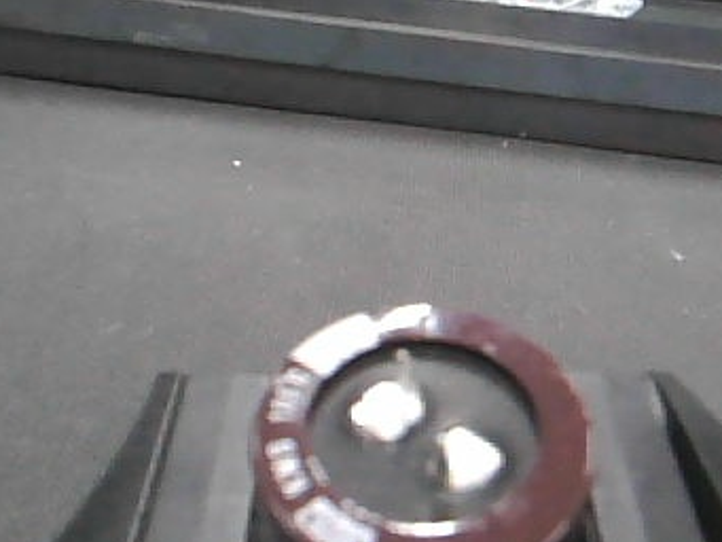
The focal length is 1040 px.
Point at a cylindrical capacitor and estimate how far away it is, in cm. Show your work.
Pixel: (422, 452)
Edges: (259, 506), (583, 506)
Size in the image = 583 - 259 = 324 px
Physical size ≈ 2.8 cm
Depth = focal length * physical size / size in the image = 1040 * 2.8 / 324 = 9.0 cm
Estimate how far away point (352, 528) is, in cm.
8.7
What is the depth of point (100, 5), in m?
0.803
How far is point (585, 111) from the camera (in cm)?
80.9
